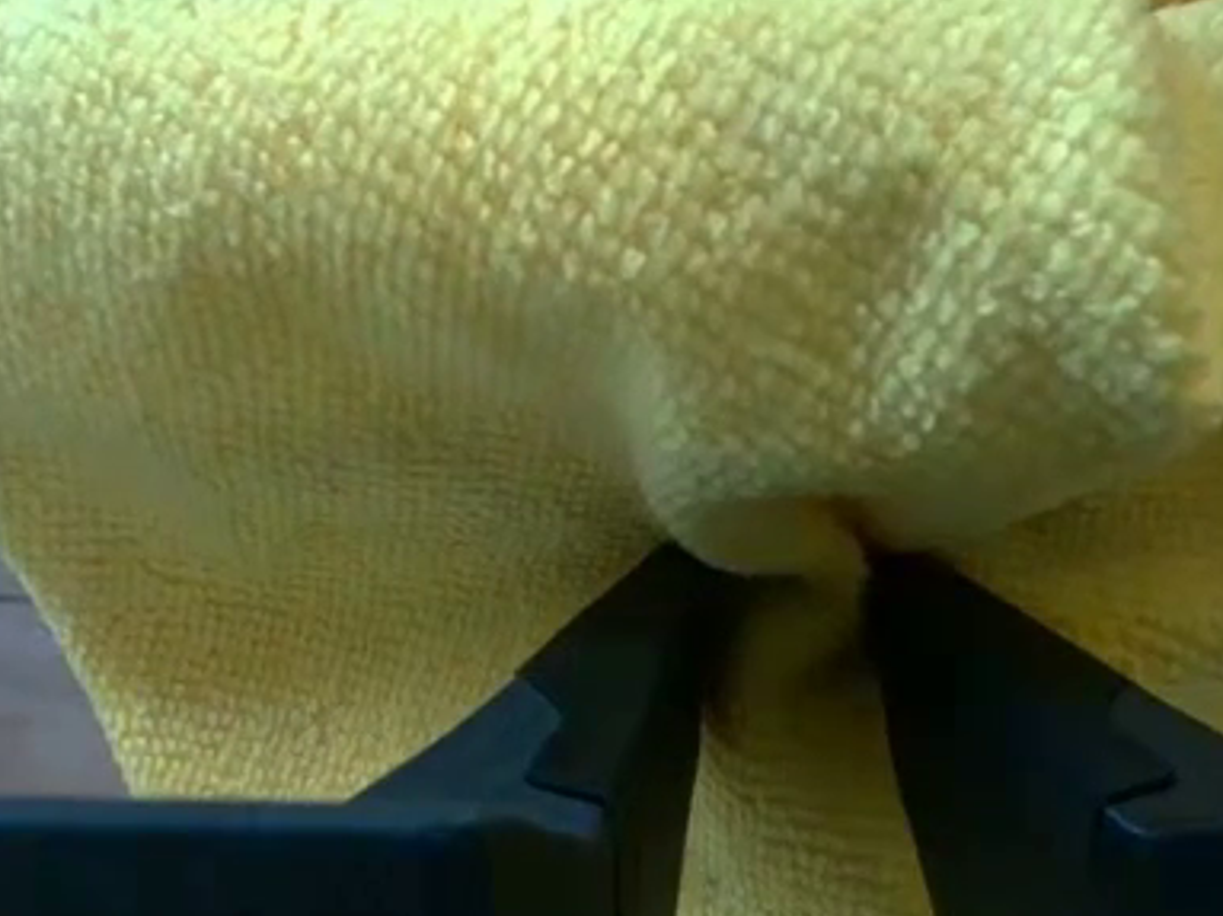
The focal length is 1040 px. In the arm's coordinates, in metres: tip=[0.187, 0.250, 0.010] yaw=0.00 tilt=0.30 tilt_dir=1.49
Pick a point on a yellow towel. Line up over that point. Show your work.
Yellow towel: pixel (633, 253)
Where the gripper would land: (801, 601)
Offset right in the image ≈ -0.016 m
Offset up in the image ≈ 0.033 m
Image right, in the arm's axes = (cos(yaw), sin(yaw)) = (cos(0.00), sin(0.00)) = (1.000, 0.000)
Image up, in the arm's axes = (-sin(yaw), cos(yaw)) = (0.000, 1.000)
Move = offset right × image right + offset up × image up = -0.016 × (1.000, 0.000) + 0.033 × (0.000, 1.000) = (-0.016, 0.033) m
Goal = tip + move = (0.187, 0.250) + (-0.016, 0.033) = (0.171, 0.283) m
Distance to move = √((-0.016)² + 0.033²) = 0.037 m
Already lined up (within 0.02 m)? 0.037 ≥ 0.02, so no
